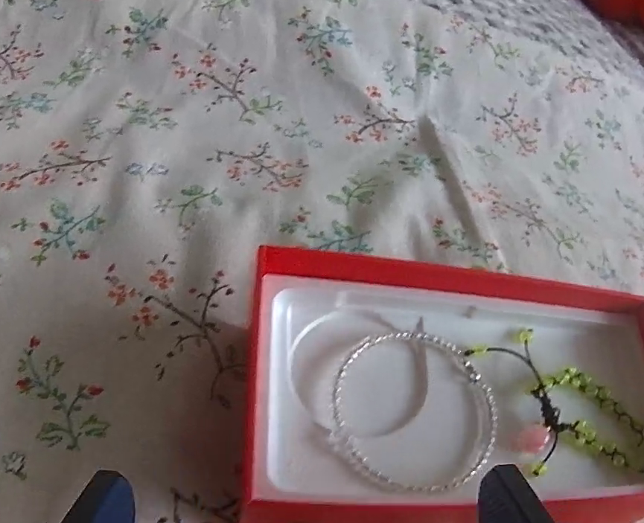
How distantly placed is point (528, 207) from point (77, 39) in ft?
1.098

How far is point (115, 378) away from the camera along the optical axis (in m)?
0.201

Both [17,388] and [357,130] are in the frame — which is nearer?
[17,388]

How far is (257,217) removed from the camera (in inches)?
10.76

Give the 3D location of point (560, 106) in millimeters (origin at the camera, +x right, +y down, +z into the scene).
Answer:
(199, -135, 419)

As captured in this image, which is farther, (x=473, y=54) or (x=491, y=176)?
(x=473, y=54)

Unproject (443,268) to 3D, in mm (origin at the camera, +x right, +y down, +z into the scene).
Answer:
(46, 2, 205)

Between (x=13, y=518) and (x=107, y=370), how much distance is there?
2.76 inches

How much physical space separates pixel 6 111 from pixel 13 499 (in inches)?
9.45

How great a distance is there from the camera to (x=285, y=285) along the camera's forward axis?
0.660ft

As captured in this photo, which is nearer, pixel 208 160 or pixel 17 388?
pixel 17 388

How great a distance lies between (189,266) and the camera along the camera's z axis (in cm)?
24.5

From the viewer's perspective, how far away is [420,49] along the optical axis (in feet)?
1.305

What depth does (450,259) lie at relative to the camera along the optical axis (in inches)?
11.07

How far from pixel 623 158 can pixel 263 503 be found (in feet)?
1.415

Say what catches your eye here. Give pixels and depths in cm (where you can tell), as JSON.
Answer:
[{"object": "bed", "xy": [235, 141], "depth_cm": 32.7}, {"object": "green beaded bracelet", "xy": [607, 416]}, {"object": "clear beaded bracelet", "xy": [485, 431]}]

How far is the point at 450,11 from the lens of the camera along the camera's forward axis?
1.424ft

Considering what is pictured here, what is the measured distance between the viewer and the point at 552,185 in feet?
1.236
